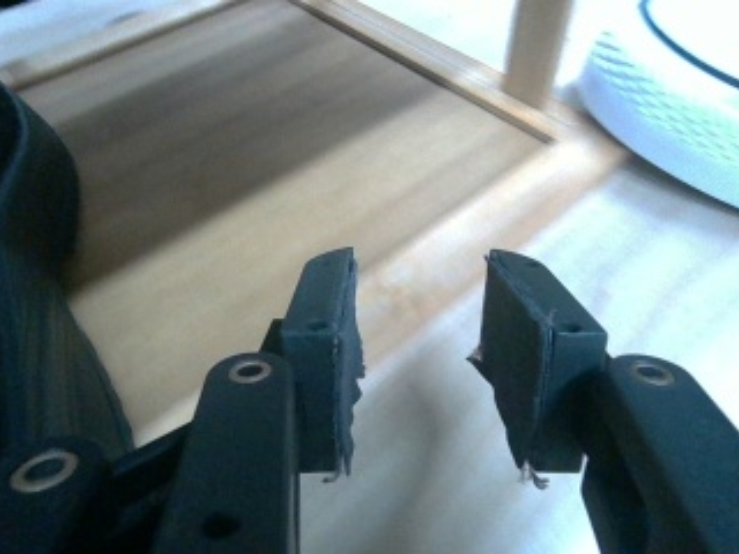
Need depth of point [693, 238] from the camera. Estimated at 16.1 cm.
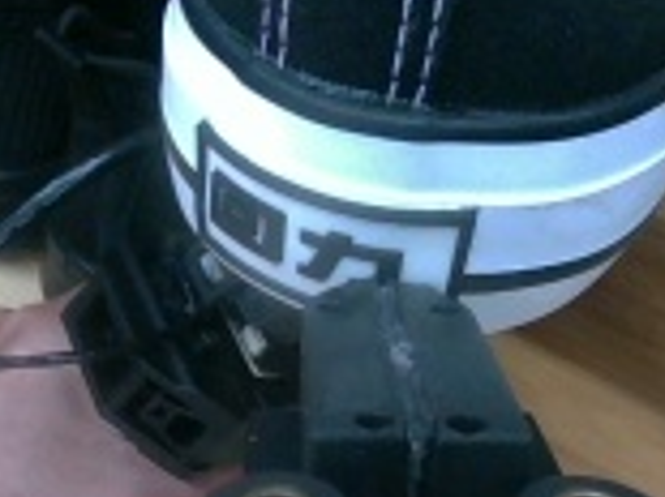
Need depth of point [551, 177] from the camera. Estimated at 11.4 cm.
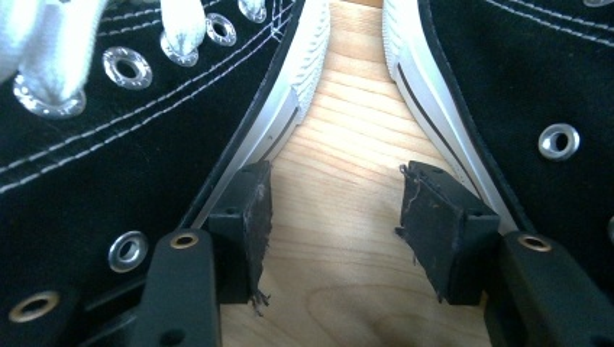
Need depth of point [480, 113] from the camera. Estimated at 9.6 cm.
